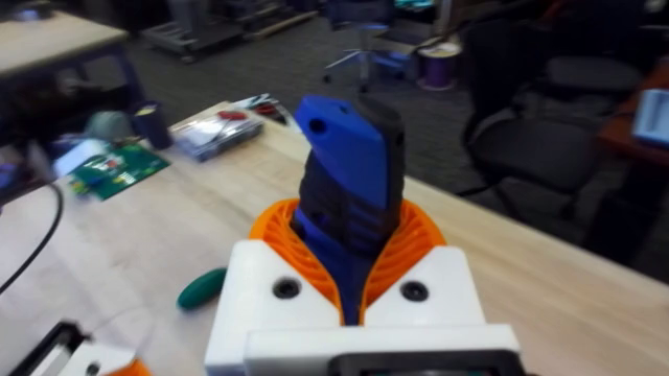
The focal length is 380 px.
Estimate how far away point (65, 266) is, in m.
0.65
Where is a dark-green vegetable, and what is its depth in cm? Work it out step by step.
Position in the image: (201, 289)
Edges: (196, 279), (210, 300)
Apparent span = √((210 - 196)² + (300 - 279)²) = 25 px
True span ≈ 3.8 cm
Depth = focal length × true span / apparent span = 380 × 3.8 / 25 = 57.8 cm
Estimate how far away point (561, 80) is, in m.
1.79
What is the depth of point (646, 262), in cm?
156.1
